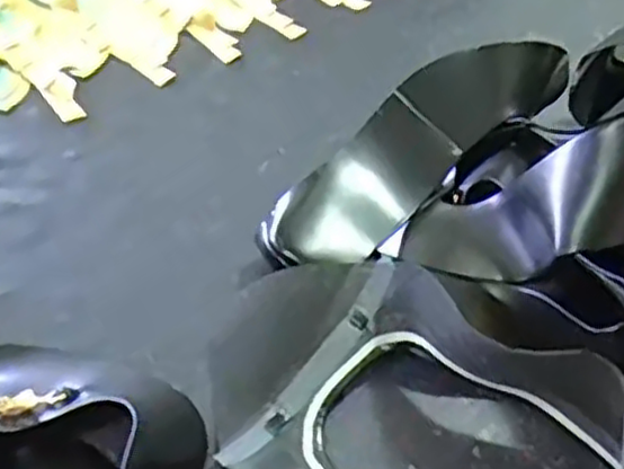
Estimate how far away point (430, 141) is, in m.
0.528
